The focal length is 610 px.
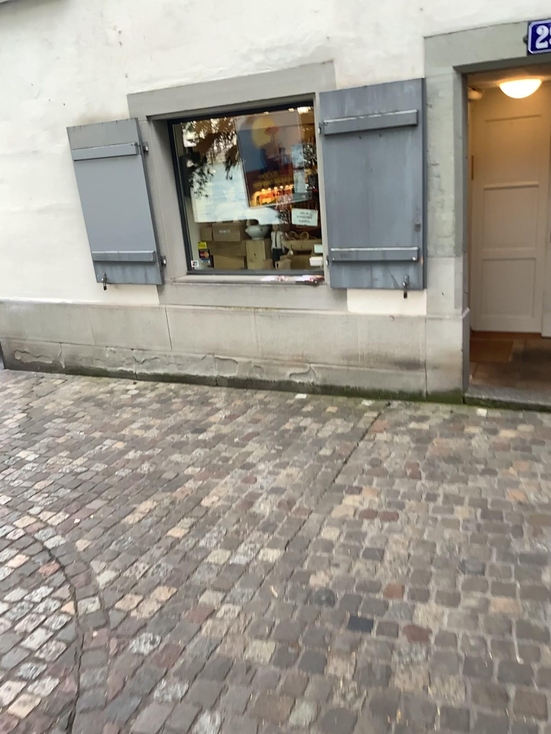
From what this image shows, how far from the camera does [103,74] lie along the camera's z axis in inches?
176

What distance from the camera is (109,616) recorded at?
7.62ft

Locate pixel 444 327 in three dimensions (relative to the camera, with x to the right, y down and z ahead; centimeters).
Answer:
(111, -21, 398)

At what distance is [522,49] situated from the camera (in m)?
3.20

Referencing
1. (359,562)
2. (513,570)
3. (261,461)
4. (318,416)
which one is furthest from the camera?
(318,416)

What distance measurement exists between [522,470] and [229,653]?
1.76 meters

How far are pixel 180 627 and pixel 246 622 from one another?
0.24m

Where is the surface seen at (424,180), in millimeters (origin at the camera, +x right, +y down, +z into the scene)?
(906, -1074, 3674)

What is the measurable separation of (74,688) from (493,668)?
1343 millimetres

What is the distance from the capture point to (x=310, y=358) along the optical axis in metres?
4.45

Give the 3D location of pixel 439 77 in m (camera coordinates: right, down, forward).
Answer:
(0.94, -1.60, 3.46)

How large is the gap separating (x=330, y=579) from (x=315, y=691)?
55cm

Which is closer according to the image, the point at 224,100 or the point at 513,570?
the point at 513,570

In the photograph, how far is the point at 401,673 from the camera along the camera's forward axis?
1.89 meters

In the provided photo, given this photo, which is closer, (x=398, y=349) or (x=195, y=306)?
(x=398, y=349)

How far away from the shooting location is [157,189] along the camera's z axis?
15.1 feet

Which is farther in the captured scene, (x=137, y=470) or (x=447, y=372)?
(x=447, y=372)

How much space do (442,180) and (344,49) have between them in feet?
3.20

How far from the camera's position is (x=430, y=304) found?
12.9 feet

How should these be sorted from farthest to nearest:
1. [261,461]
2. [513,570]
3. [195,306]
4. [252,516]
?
[195,306], [261,461], [252,516], [513,570]

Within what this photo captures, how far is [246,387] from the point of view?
4.69 meters

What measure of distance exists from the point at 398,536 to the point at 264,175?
2.96 meters

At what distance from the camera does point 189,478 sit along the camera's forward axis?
336 centimetres
